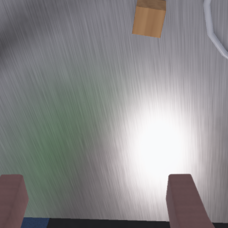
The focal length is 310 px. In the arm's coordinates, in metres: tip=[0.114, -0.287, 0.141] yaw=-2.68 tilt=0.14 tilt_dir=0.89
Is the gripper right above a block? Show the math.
Block: at (149, 17)
Going straight down, the gripper lands at: (135, 5)
Gap right in the picture ≈ 0.015 m
Gap up in the picture ≈ -0.002 m
Picture right, in the arm's axes = (cos(yaw), sin(yaw)) = (cos(-2.68), sin(-2.68)) = (-0.895, -0.445)
Picture up, in the arm's axes = (-sin(yaw), cos(yaw)) = (0.445, -0.895)
Move = gap right × picture right + gap up × picture up = 0.015 × (-0.895, -0.445) + (-0.002) × (0.445, -0.895) = (-0.014, -0.005) m
Target = tip + move = (0.114, -0.287) + (-0.014, -0.005) = (0.100, -0.292) m
Length of the move = √((-0.014)² + (-0.005)²) = 0.015 m
Lined up (within 0.02 m)? 0.015 < 0.02, so yes
